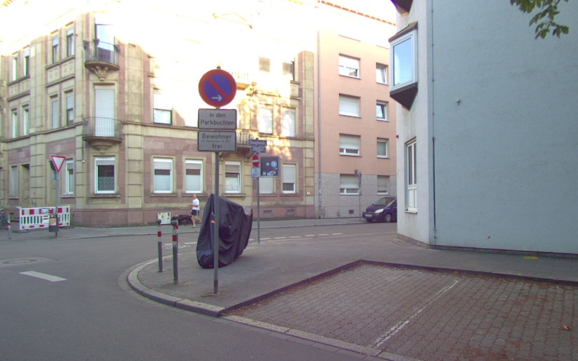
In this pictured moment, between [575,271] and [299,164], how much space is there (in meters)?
19.4

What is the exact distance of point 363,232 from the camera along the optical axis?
1835cm

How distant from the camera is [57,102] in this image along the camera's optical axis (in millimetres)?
22112

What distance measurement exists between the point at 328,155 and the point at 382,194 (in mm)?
5756

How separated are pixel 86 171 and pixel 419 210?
16596 mm

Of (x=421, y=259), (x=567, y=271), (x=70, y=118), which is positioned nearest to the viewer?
(x=567, y=271)

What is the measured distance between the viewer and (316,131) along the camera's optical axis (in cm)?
2629

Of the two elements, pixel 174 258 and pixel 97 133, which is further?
pixel 97 133

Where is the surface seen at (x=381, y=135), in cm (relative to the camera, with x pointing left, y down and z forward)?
(-695, -325, 2947)

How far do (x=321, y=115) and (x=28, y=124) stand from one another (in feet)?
60.3

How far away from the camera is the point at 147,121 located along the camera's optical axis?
68.3 feet

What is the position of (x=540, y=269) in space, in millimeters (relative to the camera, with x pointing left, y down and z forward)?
(-4679, 1607, 7238)

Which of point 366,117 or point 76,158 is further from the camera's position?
point 366,117

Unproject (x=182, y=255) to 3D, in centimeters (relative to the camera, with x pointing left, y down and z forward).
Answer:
(289, 198, 1081)

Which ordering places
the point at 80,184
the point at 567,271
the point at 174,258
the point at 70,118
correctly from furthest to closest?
the point at 70,118 > the point at 80,184 > the point at 174,258 > the point at 567,271

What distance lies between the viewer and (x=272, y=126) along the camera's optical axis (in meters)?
24.7

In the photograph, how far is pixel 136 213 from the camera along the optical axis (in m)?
20.2

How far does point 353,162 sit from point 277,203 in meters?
6.80

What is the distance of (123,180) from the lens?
20.1 m

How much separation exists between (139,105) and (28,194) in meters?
10.7

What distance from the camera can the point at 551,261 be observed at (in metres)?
8.04

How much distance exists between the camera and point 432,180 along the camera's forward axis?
9923 mm

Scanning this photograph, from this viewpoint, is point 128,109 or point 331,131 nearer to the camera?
point 128,109
